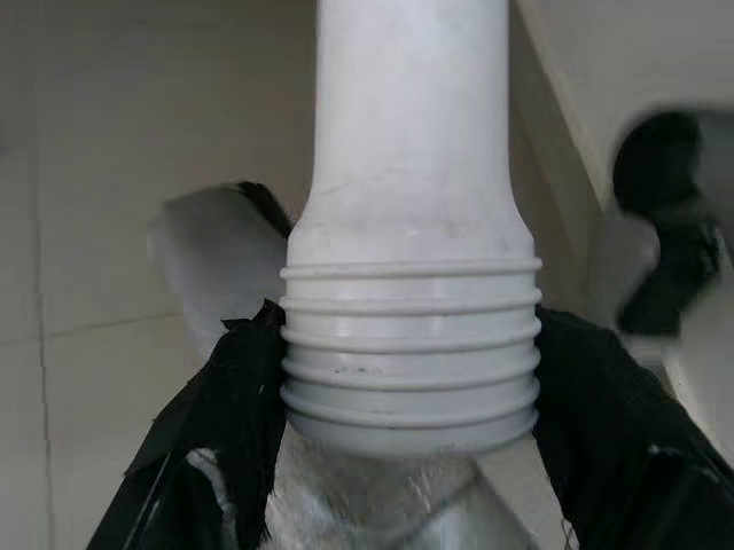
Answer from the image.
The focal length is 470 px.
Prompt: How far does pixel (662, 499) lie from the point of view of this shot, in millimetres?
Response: 61 millimetres.

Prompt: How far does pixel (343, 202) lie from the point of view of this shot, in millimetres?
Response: 80 millimetres.

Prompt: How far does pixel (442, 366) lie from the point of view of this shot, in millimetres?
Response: 73 millimetres.

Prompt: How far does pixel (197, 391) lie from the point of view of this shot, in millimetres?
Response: 71 millimetres.

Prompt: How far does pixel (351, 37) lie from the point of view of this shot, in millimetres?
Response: 83 millimetres.

